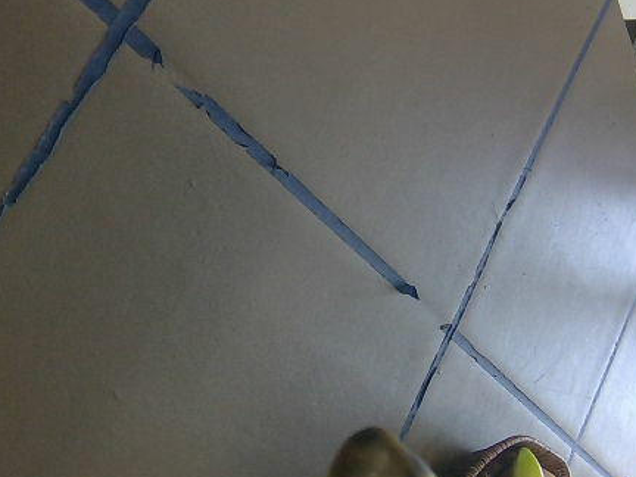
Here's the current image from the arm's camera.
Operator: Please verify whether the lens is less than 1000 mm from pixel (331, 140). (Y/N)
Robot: Y
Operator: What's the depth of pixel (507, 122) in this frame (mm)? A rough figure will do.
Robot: about 615 mm
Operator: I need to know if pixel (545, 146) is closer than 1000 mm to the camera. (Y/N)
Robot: Y
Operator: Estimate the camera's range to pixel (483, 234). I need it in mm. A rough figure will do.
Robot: about 621 mm
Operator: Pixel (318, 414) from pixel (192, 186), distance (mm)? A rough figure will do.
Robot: about 208 mm
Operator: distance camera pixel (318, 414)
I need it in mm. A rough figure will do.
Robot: about 502 mm
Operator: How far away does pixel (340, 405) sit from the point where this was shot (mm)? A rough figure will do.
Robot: about 518 mm
